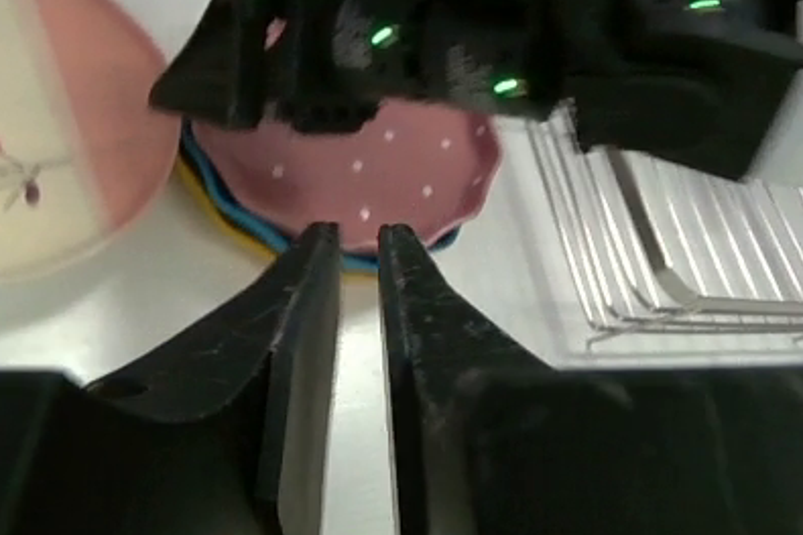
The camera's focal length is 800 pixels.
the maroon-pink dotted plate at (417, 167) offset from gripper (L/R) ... 1.0 inches to the right
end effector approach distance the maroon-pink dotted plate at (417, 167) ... 8.7 inches
